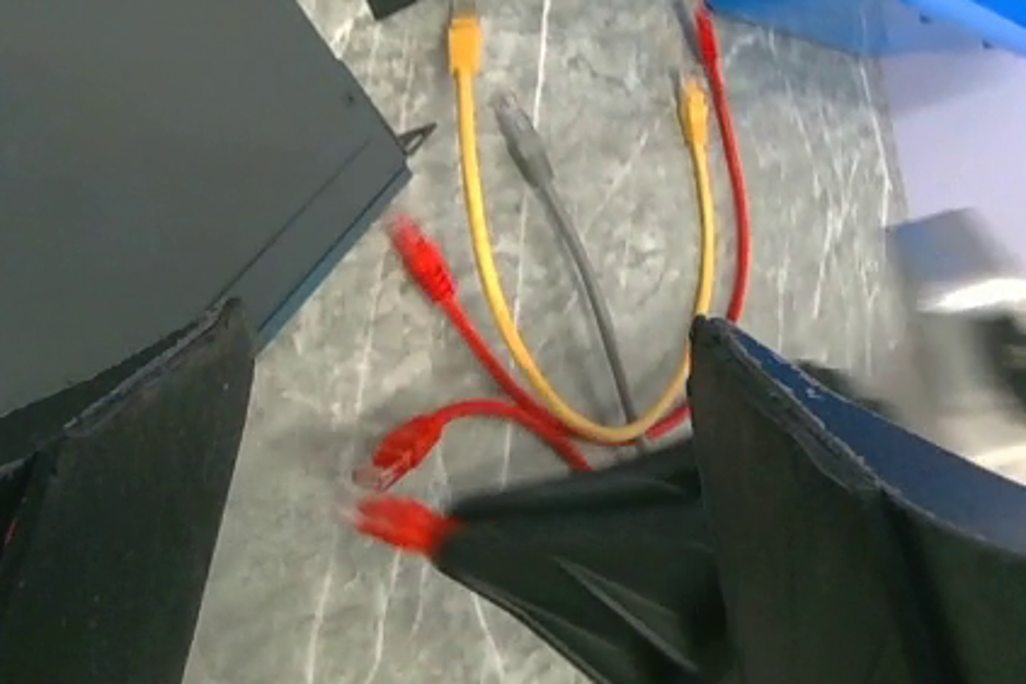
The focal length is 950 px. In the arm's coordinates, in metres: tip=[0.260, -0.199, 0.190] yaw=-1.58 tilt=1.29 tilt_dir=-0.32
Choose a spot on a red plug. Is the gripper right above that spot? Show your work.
Red plug: at (425, 263)
Spot straight below the gripper: (99, 382)
Offset right in the picture ≈ 0.138 m
Offset up in the picture ≈ 0.060 m
Picture right, in the arm's axes = (cos(yaw), sin(yaw)) = (cos(-1.58), sin(-1.58)) = (-0.009, -1.000)
Picture up, in the arm's axes = (-sin(yaw), cos(yaw)) = (1.000, -0.009)
Move = offset right × picture right + offset up × picture up = 0.138 × (-0.009, -1.000) + 0.060 × (1.000, -0.009) = (0.059, -0.139) m
New position = tip + move = (0.260, -0.199) + (0.059, -0.139) = (0.319, -0.338) m
Distance to move = √(0.059² + (-0.139)²) = 0.151 m
Lined up (within 0.02 m)? 0.151 ≥ 0.02, so no
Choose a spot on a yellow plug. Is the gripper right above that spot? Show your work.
Yellow plug: at (464, 18)
Spot straight below the gripper: (99, 382)
Offset right in the picture ≈ 0.147 m
Offset up in the picture ≈ 0.167 m
Picture right, in the arm's axes = (cos(yaw), sin(yaw)) = (cos(-1.58), sin(-1.58)) = (-0.009, -1.000)
Picture up, in the arm's axes = (-sin(yaw), cos(yaw)) = (1.000, -0.009)
Move = offset right × picture right + offset up × picture up = 0.147 × (-0.009, -1.000) + 0.167 × (1.000, -0.009) = (0.166, -0.149) m
New position = tip + move = (0.260, -0.199) + (0.166, -0.149) = (0.426, -0.348) m
Distance to move = √(0.166² + (-0.149)²) = 0.223 m
Lined up (within 0.02 m)? 0.223 ≥ 0.02, so no
